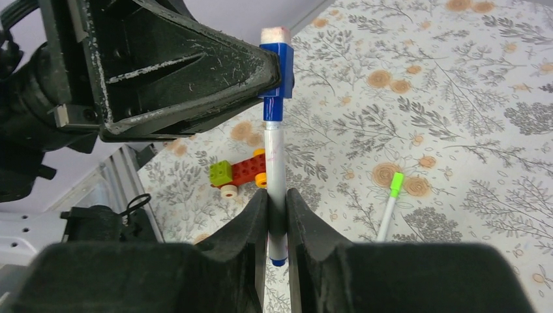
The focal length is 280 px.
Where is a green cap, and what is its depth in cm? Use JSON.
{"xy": [398, 176], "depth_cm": 37.4}
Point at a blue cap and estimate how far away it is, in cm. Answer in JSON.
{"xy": [277, 262], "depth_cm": 13.9}
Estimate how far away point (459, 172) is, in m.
0.360
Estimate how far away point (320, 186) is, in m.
0.424
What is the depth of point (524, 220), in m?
0.310
